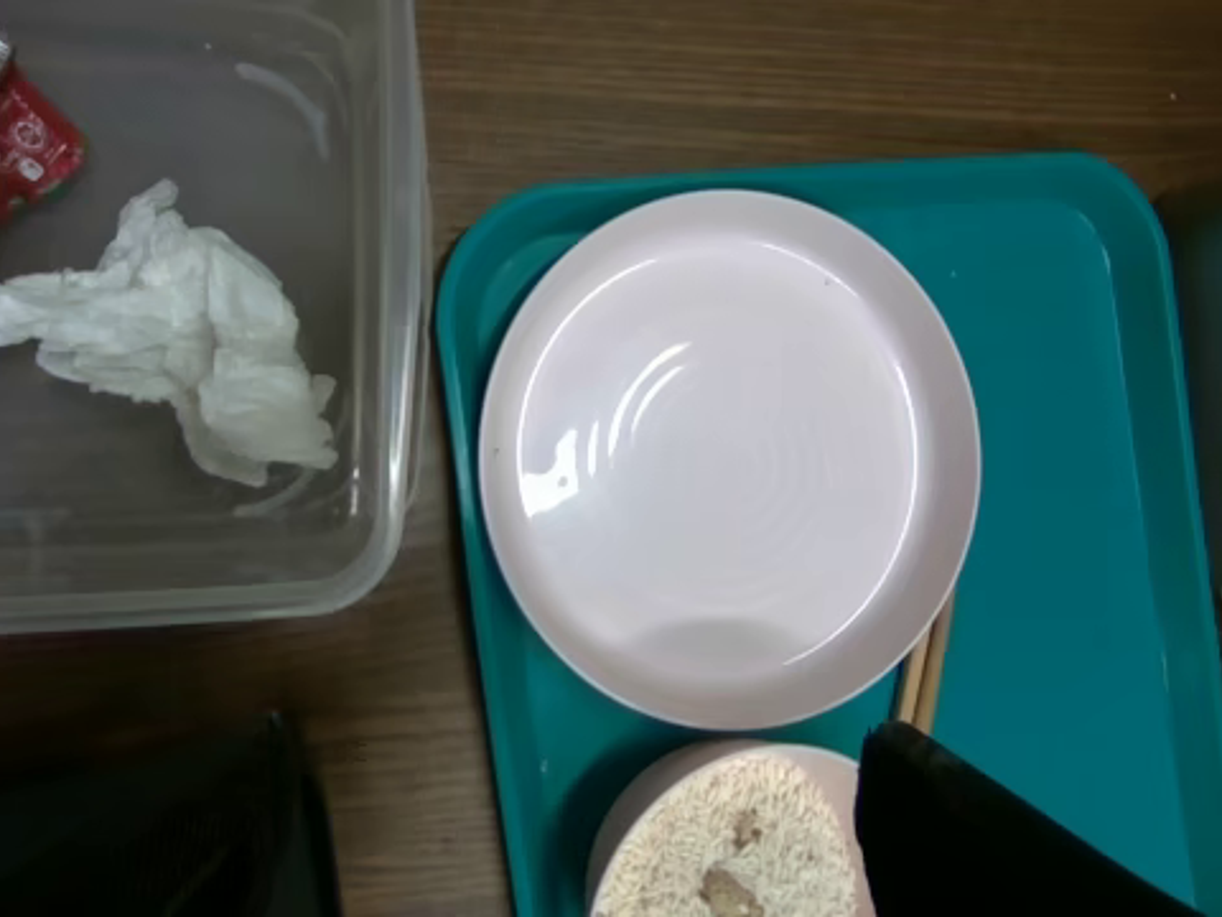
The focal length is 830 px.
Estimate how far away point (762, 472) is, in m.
0.30
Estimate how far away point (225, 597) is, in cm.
17.2
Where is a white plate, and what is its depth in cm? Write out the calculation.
Position in the image: (726, 457)
Endpoints: (729, 192), (729, 727)
Size in the image = 727 − 192 = 535 px
True size ≈ 18.5 cm
Distance = focal length × true size / size in the image = 830 × 18.5 / 535 = 28.7 cm
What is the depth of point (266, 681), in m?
0.27
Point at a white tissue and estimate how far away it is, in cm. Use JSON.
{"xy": [166, 327], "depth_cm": 22.6}
